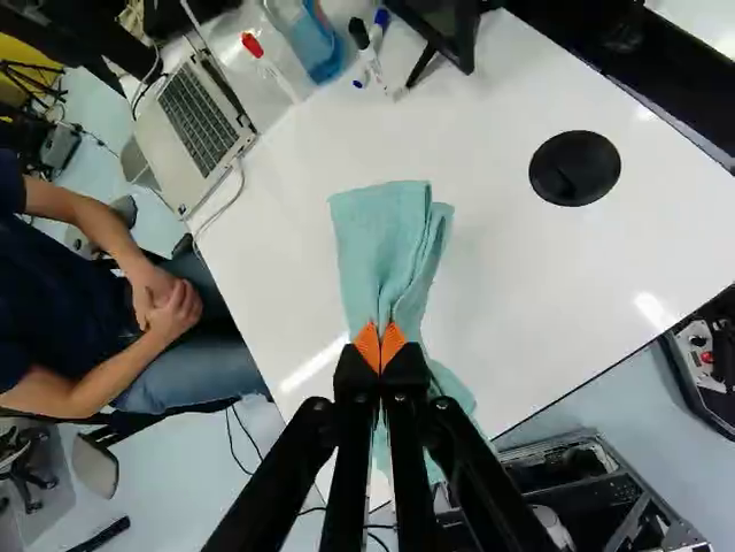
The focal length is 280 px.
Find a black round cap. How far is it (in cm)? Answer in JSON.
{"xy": [574, 167], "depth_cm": 31.1}
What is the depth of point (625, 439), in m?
0.872
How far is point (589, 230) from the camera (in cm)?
29.9
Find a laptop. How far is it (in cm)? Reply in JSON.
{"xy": [199, 125], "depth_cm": 52.9}
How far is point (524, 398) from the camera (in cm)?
30.3
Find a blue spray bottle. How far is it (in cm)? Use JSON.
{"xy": [309, 40], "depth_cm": 38.4}
